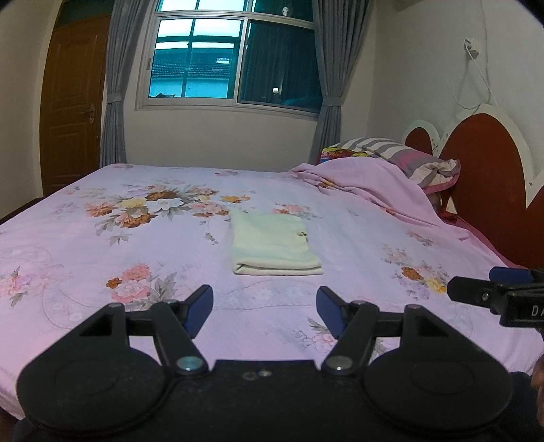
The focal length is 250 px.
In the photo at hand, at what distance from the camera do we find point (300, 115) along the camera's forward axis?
205.1 cm

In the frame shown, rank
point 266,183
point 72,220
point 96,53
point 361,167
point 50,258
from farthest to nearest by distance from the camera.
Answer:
point 96,53
point 266,183
point 361,167
point 72,220
point 50,258

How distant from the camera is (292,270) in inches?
19.96

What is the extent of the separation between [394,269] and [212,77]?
2101 mm

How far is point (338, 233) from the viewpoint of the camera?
2.367 ft

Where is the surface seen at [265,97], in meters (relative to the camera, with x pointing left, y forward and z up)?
(0.007, 2.003, 1.166)

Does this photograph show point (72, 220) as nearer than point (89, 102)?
Yes

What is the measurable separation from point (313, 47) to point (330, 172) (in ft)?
5.08

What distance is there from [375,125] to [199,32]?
1798mm

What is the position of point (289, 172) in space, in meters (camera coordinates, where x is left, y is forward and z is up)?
(-0.135, 1.481, 0.340)

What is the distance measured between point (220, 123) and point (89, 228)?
5.490 ft

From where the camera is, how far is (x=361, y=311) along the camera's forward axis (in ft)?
0.30

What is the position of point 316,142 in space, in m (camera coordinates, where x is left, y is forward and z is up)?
(-0.434, 2.080, 0.756)

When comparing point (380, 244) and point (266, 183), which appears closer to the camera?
point (380, 244)

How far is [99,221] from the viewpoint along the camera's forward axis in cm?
61.2

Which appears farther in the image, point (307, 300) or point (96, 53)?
point (96, 53)

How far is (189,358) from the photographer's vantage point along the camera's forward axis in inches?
2.37

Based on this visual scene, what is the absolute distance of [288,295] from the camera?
439 millimetres

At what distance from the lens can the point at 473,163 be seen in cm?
89.7

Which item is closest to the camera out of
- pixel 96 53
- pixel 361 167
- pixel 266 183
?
pixel 361 167

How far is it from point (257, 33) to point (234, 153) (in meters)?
1.17

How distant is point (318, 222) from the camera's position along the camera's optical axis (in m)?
0.78

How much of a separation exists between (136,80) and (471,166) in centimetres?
248.6
